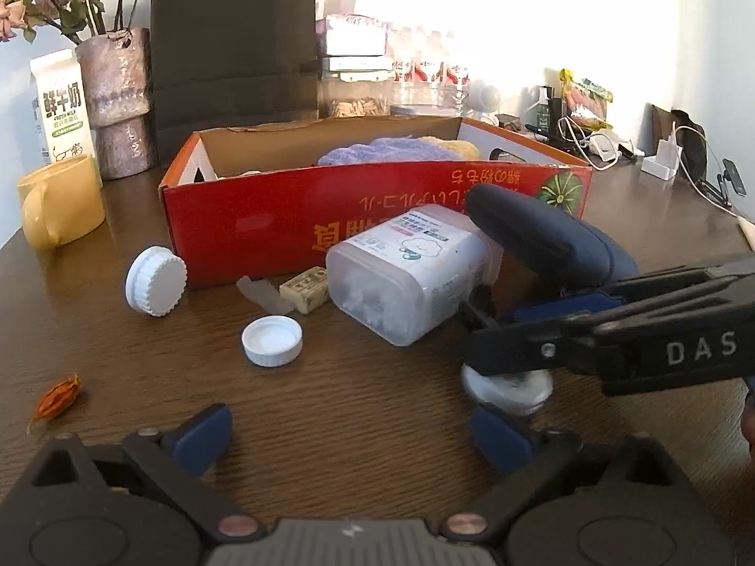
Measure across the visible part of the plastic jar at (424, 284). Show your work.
Actual size ~ 6.4 cm
Endpoints: (381, 223), (448, 319)
Apparent size = sqrt((448 - 381)**2 + (319 - 223)**2) = 117 px
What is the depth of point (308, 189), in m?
0.220
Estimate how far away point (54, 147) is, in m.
0.392
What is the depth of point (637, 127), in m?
0.884
